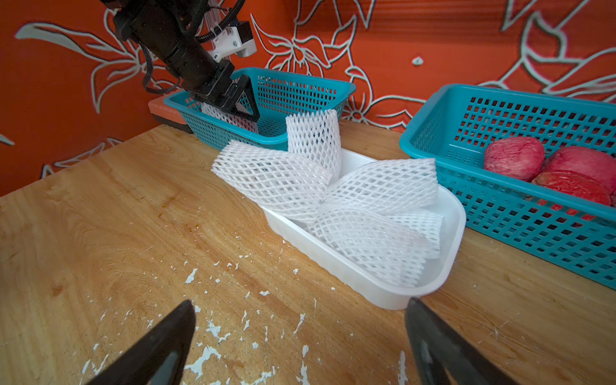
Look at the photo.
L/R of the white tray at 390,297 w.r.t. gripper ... Right
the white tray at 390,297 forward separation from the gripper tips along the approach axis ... 0.075 m
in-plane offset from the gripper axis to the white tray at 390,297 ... Right: 0.081 m and down: 0.087 m
